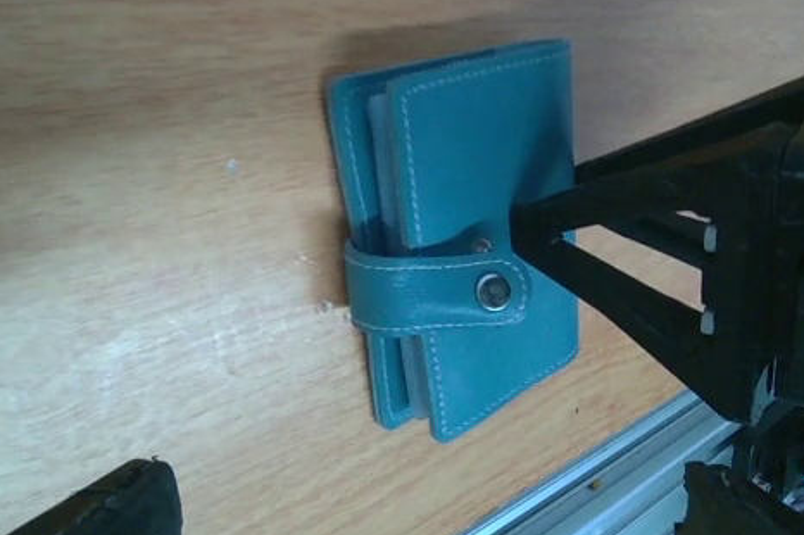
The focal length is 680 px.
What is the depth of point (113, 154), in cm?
13.9
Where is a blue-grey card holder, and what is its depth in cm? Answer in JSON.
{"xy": [449, 140], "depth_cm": 17.1}
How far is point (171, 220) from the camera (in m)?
0.150
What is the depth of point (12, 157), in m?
0.128
